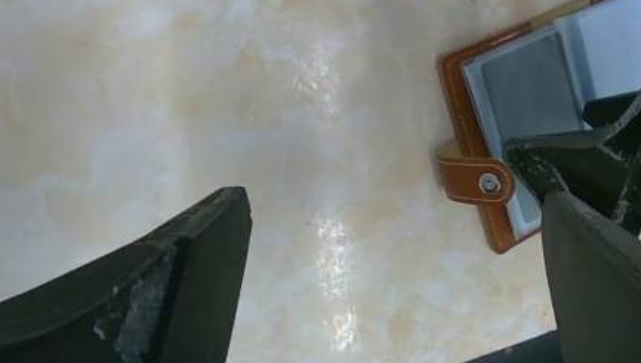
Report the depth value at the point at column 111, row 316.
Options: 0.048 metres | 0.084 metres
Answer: 0.084 metres
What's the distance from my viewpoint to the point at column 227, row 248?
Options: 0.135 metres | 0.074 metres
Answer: 0.135 metres
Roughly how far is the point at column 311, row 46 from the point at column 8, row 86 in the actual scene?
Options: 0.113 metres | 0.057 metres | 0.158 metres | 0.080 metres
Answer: 0.113 metres
